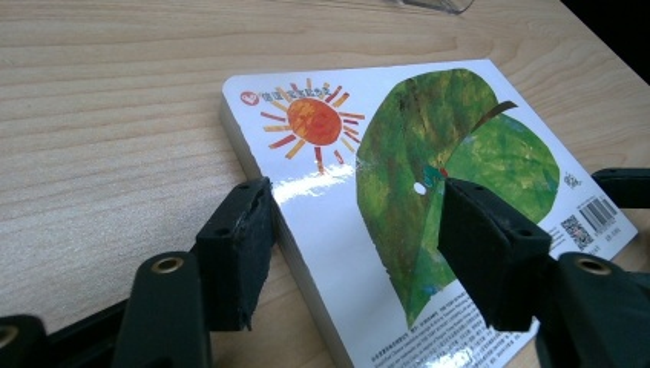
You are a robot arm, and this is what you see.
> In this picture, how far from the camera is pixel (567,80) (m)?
That's 0.299 metres.
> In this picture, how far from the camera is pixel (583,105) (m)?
That's 0.283 metres.
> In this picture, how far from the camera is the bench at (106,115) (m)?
That's 0.109 metres.
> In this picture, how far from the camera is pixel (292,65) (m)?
That's 0.159 metres.
